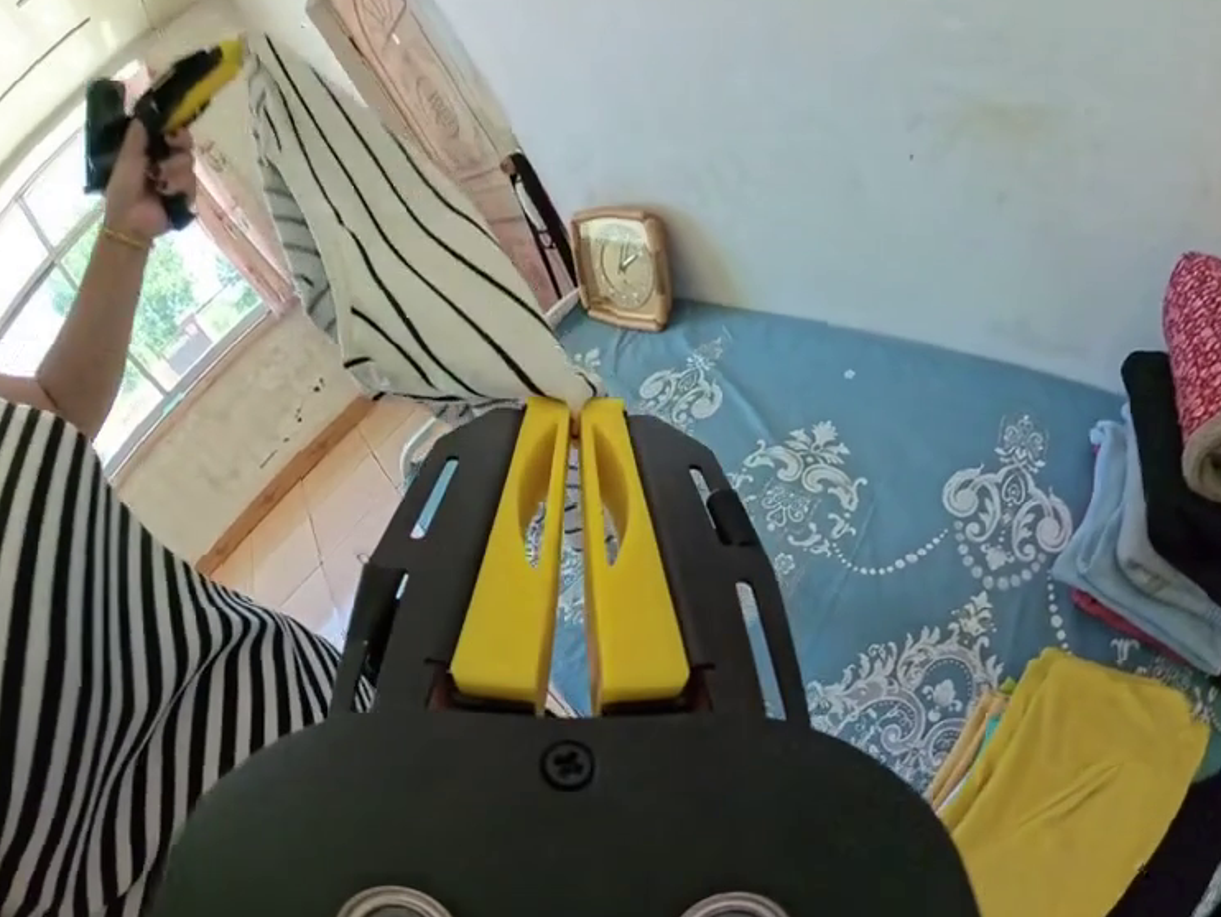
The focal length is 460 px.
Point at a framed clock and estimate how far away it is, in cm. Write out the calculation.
Pixel: (622, 257)
Opposite edges: (615, 208), (629, 329)
Apparent size = sqrt((629 - 615)**2 + (329 - 208)**2) = 122 px
True size ~ 36.1 cm
Distance from the camera = focal length * true size / apparent size = 460 * 36.1 / 122 = 136.1 cm
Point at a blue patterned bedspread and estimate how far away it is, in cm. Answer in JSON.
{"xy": [912, 504], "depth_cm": 60.1}
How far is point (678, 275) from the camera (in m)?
1.282
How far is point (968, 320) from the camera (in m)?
0.658
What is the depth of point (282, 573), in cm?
251.2
